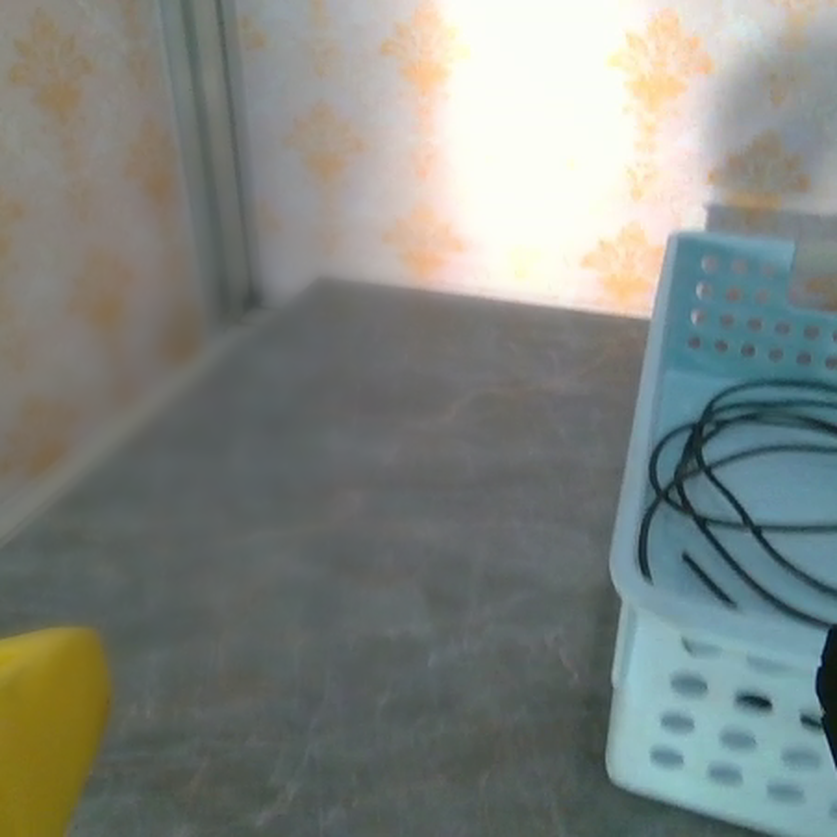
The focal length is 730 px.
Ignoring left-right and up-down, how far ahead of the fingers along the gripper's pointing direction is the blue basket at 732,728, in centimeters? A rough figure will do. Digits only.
5
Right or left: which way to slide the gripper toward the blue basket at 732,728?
right
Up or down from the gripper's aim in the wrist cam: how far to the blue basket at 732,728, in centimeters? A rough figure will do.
8 down
